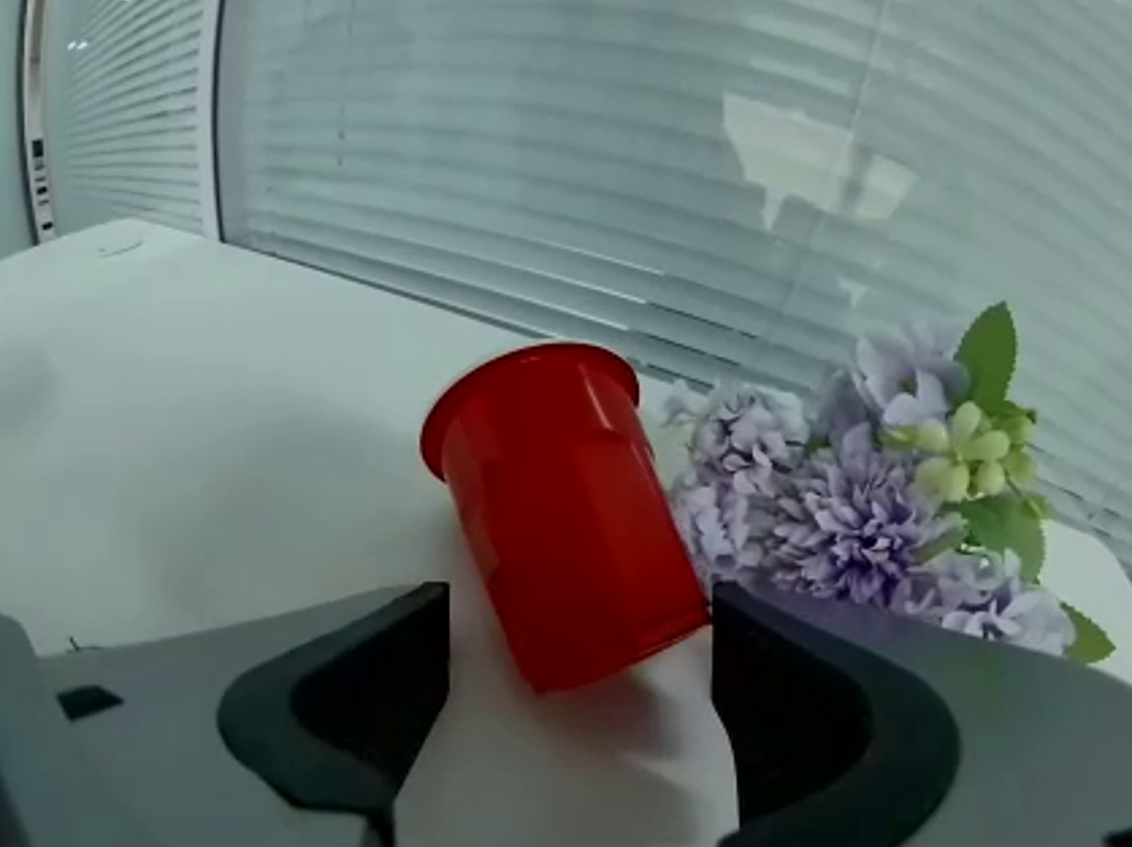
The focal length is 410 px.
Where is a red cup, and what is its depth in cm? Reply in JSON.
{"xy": [561, 499], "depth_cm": 9.6}
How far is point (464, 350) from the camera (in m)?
0.246
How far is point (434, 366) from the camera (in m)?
0.226
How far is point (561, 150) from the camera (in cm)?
23.4
